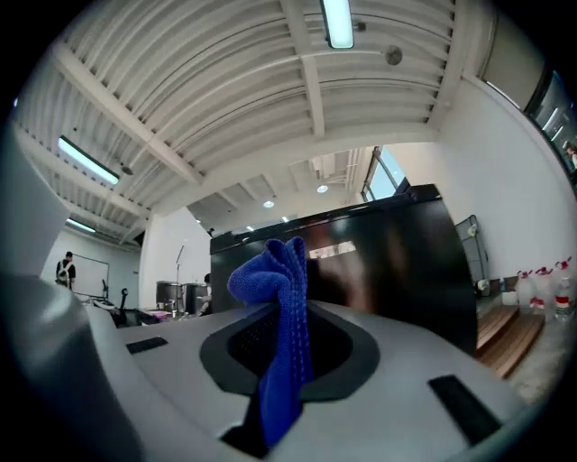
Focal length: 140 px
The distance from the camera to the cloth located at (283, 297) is 10 cm.
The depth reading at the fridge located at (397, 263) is 13 cm.
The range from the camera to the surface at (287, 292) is 10 cm.
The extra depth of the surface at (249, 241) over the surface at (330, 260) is 4 cm.
